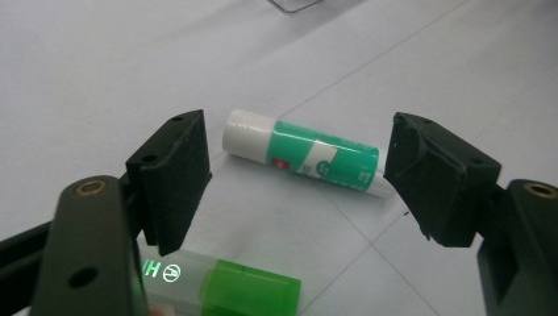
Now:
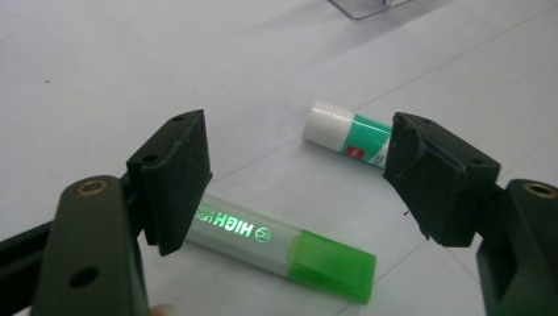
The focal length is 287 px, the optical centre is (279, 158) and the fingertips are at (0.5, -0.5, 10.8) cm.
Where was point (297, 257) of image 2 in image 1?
[210, 295]
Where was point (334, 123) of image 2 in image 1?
[253, 134]
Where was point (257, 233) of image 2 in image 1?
[165, 272]
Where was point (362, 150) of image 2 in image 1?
[287, 161]
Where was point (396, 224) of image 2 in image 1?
[331, 239]
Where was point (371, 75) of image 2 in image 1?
[306, 73]
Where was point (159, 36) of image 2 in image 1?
[70, 50]
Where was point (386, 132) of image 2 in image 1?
[310, 140]
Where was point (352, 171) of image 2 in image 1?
[283, 184]
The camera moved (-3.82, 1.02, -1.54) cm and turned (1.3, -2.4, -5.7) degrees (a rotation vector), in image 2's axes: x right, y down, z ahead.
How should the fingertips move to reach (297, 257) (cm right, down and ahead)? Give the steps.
In image 1: (210, 295)
Lens distortion: small
With the camera's turn undone = (210, 295) rotated by (-1.3, 2.4, 5.7) degrees = (208, 295)
Disparity in x = 208 - 297 = -89 px
Pixels from centre = 208 - 279 = -71 px
Depth = (focal length × move right - pixels from centre × move ahead) / disparity = (287 × (-3.82) - (-71) × (-1.54)) / (-89) = (-1096.34 - 109.34) / (-89) = -1205.68 / (-89) = 13.5 cm
Right of the camera = (x - centre x) × depth / focal length = (297 - 279) × 13.5 / 287 = 0.8 cm
Down from the camera = (y - centre y) × depth / focal length = (257 - 158) × 13.5 / 287 = 4.7 cm
From the fingertips = (right, down, depth) - fingertips = (0.8, 4.7, 13.5) - (0.5, -0.5, 10.8) = (0.3, 5.2, 2.7) cm
Between the fingers? no
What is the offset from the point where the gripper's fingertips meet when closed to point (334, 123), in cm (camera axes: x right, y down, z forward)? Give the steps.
In image 1: (253, 134)
Lens distortion: small
With the camera's turn undone = (253, 134) rotated by (-1.3, 2.4, 5.7) degrees = (267, 139)
Disparity in x = 267 - 334 = -67 px
Pixels from centre = 267 - 279 = -12 px
Depth = (focal length × move right - pixels from centre × move ahead) / disparity = (287 × (-3.82) - (-12) × (-1.54)) / (-67) = (-1096.34 - 18.48) / (-67) = -1114.82 / (-67) = 16.6 cm
Right of the camera = (x - centre x) × depth / focal length = (334 - 279) × 16.6 / 287 = 3.2 cm
Down from the camera = (y - centre y) × depth / focal length = (123 - 158) × 16.6 / 287 = -2.0 cm
From the fingertips = (right, down, depth) - fingertips = (3.2, -2.0, 16.6) - (0.5, -0.5, 10.8) = (2.7, -1.5, 5.8) cm
Between the fingers? no
